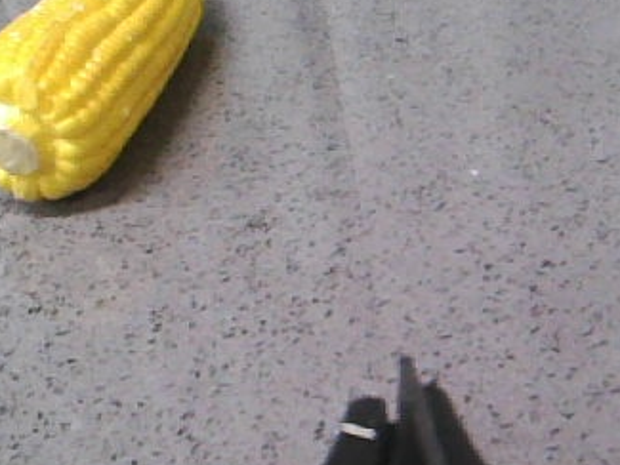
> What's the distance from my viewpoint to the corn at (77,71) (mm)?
approximately 292 mm
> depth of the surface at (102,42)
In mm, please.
approximately 308 mm
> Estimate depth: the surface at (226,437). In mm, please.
approximately 208 mm
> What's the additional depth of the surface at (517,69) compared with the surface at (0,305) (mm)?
approximately 71 mm
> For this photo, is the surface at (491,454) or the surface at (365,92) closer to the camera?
the surface at (491,454)
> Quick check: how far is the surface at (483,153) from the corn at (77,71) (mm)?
approximately 127 mm
